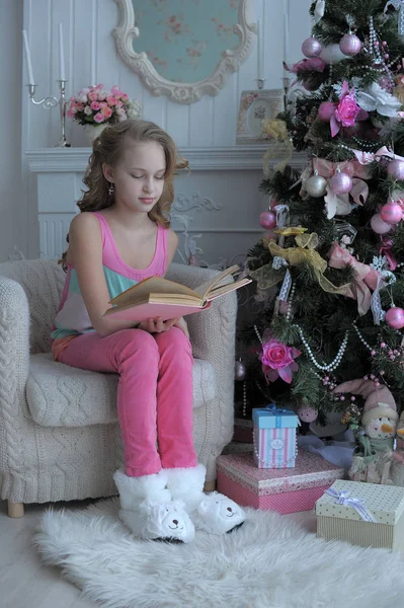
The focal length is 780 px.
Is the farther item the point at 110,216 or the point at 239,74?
the point at 239,74

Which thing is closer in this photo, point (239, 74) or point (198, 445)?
point (198, 445)

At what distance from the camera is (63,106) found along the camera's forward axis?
3.11 meters

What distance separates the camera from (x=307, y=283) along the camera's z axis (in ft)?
7.46

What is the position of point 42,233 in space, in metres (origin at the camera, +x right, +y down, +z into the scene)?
(-0.65, -0.28, 3.15)

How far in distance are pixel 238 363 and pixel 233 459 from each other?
15.1 inches

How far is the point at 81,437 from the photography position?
2.10 m

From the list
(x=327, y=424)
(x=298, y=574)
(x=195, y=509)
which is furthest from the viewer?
(x=327, y=424)

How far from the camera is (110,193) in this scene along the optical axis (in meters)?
2.34

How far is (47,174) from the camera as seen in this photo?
3.11 m

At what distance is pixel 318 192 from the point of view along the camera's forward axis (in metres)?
2.27

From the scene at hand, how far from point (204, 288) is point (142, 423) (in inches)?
14.3

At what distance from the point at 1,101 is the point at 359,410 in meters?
2.10

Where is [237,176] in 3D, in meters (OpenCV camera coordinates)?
(0.14, -0.49, 3.04)

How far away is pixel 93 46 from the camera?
10.5 ft

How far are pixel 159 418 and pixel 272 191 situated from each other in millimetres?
906

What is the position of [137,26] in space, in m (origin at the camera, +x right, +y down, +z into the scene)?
(-0.26, -1.12, 3.15)

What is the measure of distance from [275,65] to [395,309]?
131 cm

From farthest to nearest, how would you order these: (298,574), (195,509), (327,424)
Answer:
(327,424), (195,509), (298,574)

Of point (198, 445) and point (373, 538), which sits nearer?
point (373, 538)

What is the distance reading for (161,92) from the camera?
3.15 meters

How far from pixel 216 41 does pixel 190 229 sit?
2.45 feet

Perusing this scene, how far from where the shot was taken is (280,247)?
228 centimetres
